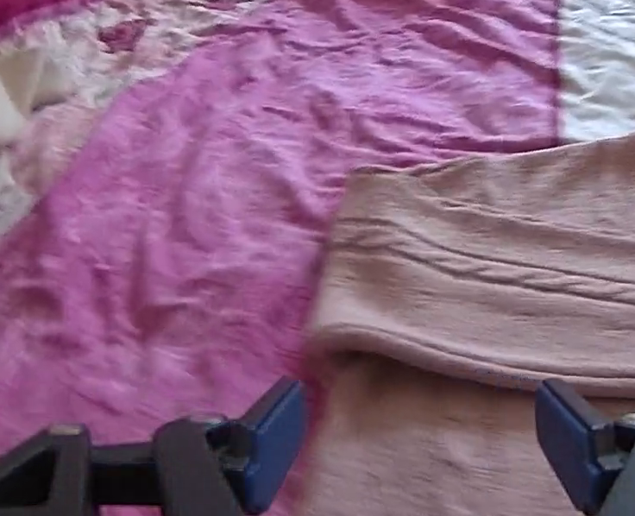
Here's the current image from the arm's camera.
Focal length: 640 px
* **pixel column 5, row 68 depth estimate:** 59.2 centimetres
* **measured depth of pixel column 45, row 399:** 31.4 centimetres
* **pixel column 71, row 2 z distance from camera:** 84.7 centimetres
* **pixel column 6, row 230 depth value:** 47.3 centimetres
* **estimated depth of pixel column 267, row 73:** 64.4 centimetres
* **Euclidean distance pixel column 71, row 2 to pixel column 267, row 73:** 42.1 centimetres
* **range pixel column 607, row 387 to pixel column 28, row 160:** 52.8 centimetres
* **more distant: pixel column 607, row 387 or pixel column 28, row 160:** pixel column 28, row 160
